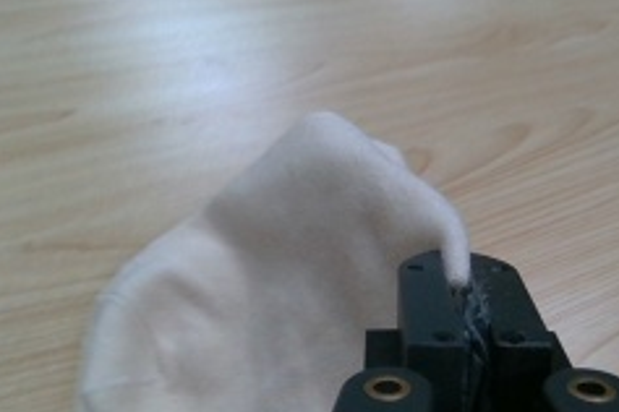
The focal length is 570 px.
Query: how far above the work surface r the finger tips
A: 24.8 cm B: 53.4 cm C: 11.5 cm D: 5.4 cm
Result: D: 5.4 cm
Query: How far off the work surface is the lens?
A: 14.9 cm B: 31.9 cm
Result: A: 14.9 cm
